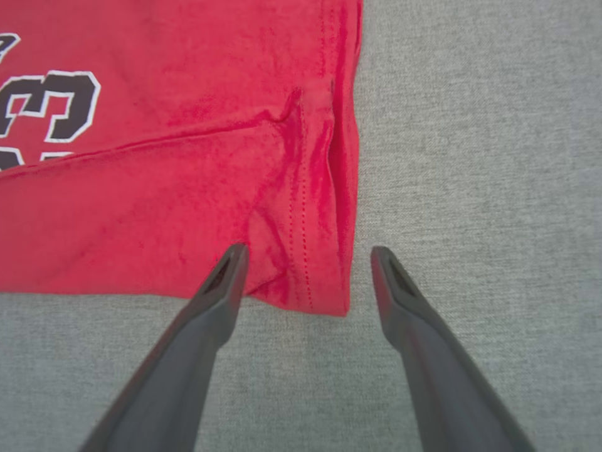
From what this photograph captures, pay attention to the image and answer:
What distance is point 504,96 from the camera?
12.9 cm

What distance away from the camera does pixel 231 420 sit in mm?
127

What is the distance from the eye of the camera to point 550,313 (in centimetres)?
11.5

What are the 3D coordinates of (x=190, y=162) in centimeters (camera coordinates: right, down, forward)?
(-5.1, -2.9, 14.0)

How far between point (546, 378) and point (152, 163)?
7.30 inches

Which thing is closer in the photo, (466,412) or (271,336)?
(466,412)

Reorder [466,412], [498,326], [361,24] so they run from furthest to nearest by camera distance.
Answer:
[361,24] → [498,326] → [466,412]

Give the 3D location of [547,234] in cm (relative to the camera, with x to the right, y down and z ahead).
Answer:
(9.5, 0.3, 11.8)

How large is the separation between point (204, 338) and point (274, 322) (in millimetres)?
61

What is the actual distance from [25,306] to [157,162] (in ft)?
0.322

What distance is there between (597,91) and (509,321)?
10.3cm

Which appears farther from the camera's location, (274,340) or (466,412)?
(274,340)

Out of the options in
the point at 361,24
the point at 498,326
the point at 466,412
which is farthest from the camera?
the point at 361,24

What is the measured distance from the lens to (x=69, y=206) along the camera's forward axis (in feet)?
0.478

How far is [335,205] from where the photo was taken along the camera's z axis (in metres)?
0.126

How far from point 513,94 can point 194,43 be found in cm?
14.9

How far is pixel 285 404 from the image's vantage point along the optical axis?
126mm

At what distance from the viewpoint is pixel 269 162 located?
13.5cm

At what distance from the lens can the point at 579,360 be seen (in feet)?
0.367

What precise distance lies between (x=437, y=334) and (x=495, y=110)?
0.106 meters

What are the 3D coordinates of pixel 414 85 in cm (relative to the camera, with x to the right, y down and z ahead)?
(5.0, -6.2, 13.5)

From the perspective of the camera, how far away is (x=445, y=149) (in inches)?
5.06

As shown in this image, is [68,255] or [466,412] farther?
[68,255]
